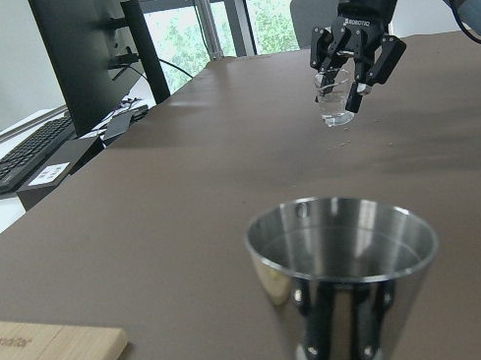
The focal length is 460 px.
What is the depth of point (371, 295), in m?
0.098
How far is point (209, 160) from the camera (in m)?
0.738
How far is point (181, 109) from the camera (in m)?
0.999
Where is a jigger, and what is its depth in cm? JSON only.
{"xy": [340, 264], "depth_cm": 14.3}
